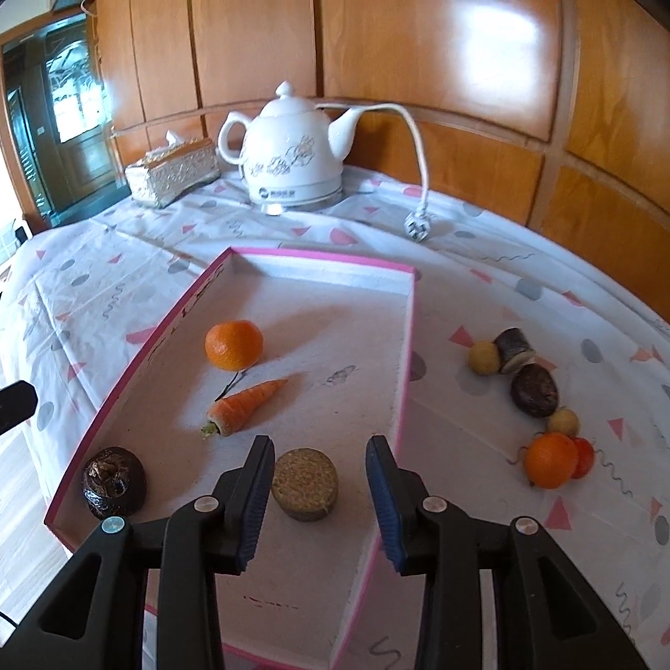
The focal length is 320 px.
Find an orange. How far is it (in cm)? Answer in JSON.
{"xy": [233, 342], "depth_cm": 20.7}
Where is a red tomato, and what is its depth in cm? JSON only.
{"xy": [585, 450], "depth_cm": 16.1}
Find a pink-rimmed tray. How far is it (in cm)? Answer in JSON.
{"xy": [333, 317], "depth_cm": 26.6}
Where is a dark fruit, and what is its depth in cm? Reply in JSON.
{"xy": [113, 475], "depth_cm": 15.2}
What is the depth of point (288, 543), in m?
0.15
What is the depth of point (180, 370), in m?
0.23
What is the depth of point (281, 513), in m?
0.17
